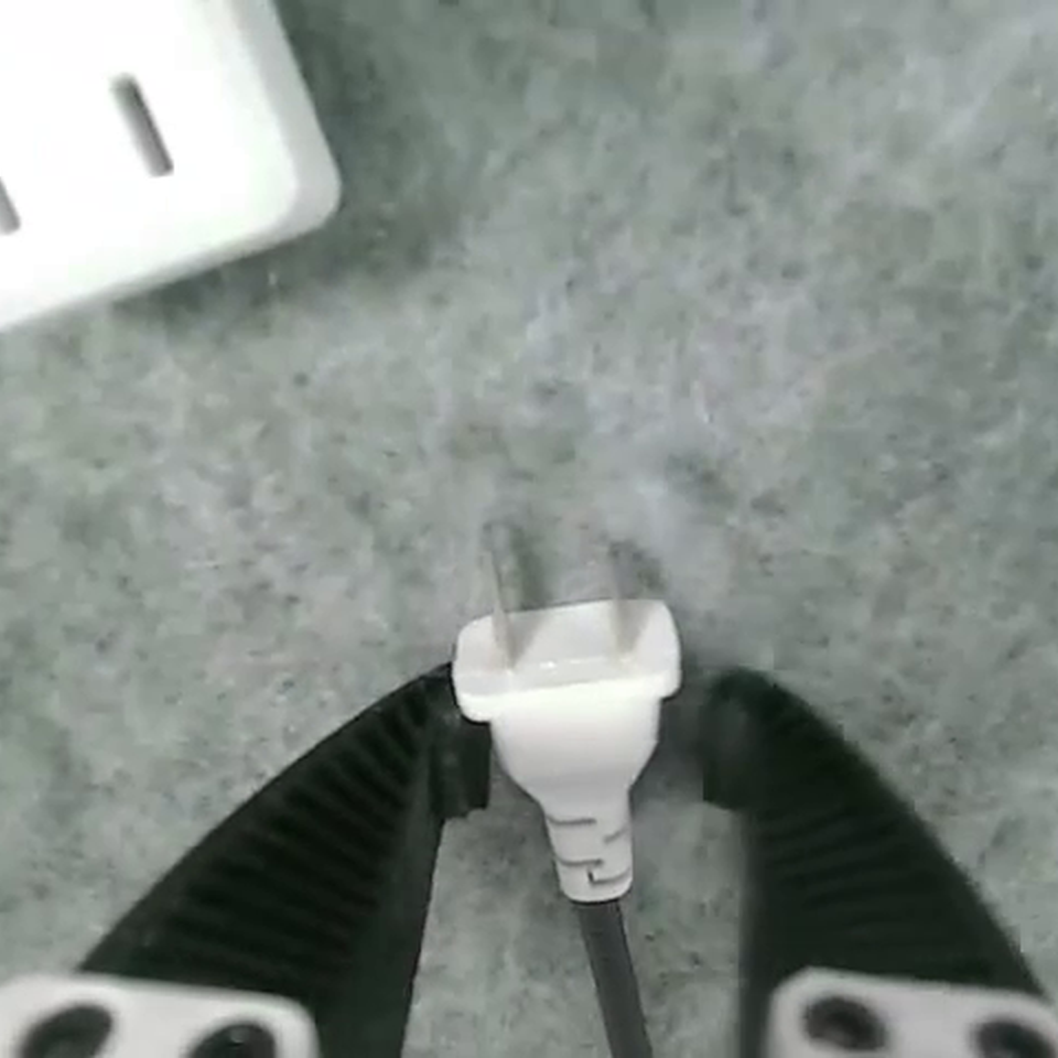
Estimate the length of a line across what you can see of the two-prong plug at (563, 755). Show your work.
Real size ≈ 3.6 cm
Opposite edges: (560, 888), (568, 604)
Apparent size = √((568 - 560)² + (888 - 604)²) = 284 px
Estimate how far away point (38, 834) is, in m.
0.120
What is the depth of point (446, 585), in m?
0.113
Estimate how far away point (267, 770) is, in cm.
12.1
